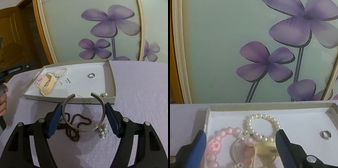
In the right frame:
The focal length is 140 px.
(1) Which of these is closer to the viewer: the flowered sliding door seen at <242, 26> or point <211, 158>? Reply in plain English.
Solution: Point <211, 158> is the nearer one.
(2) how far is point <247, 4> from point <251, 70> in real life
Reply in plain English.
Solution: Roughly 29.9 cm.
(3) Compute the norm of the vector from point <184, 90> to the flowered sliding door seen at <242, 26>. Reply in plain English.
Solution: roughly 39.1 cm
